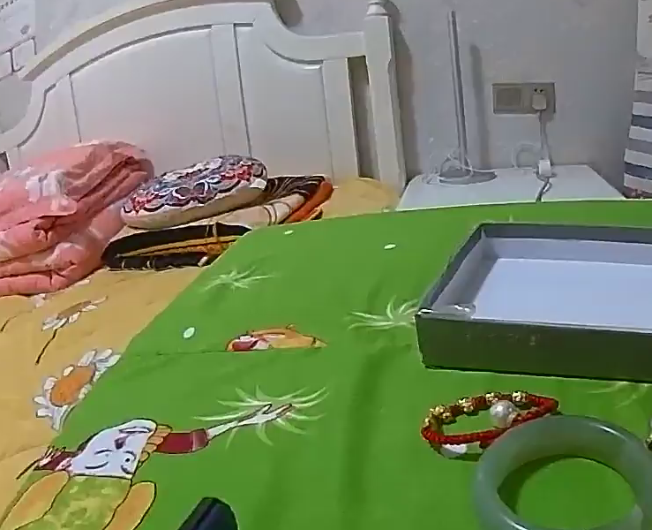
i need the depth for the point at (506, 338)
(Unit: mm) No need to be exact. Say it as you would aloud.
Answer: two hundred seventy-seven millimetres
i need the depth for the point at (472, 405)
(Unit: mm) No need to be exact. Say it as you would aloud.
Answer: two hundred fifty-nine millimetres
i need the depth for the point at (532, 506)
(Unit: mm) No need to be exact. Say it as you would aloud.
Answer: one hundred ninety-five millimetres
